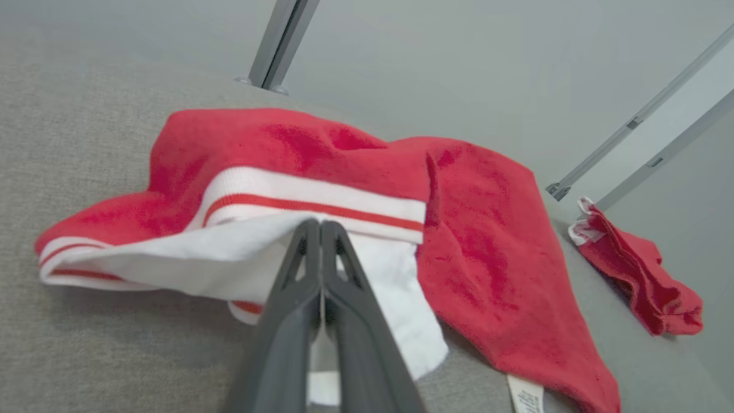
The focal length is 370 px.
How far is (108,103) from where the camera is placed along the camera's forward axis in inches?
8.85

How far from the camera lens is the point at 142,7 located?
45.8cm

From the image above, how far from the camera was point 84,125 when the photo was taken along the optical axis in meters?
0.200

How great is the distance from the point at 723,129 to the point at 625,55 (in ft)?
1.060

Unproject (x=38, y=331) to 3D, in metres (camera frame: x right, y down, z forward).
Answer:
(-0.117, 0.045, 0.123)

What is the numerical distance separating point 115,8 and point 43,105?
35.8cm

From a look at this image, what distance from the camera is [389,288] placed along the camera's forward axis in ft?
0.448

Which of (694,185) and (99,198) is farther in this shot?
(694,185)

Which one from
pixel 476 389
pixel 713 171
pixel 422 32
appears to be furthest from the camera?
pixel 713 171

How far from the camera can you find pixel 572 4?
29.52 inches

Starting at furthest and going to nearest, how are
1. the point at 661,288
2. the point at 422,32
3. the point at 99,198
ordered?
the point at 422,32 → the point at 661,288 → the point at 99,198

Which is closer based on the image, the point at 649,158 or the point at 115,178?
the point at 115,178

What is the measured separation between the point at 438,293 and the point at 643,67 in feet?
3.557

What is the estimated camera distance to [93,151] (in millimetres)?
190

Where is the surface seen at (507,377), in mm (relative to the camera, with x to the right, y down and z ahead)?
(84, 103, 239)

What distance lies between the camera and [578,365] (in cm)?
24.0

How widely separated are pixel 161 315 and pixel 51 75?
0.620ft

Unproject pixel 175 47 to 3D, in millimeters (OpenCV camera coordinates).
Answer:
(-285, -237, 516)

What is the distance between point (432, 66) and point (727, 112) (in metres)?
0.810

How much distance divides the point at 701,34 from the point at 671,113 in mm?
210

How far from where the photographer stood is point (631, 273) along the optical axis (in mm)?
425

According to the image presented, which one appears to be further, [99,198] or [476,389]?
[476,389]

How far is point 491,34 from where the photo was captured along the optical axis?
2.401 feet
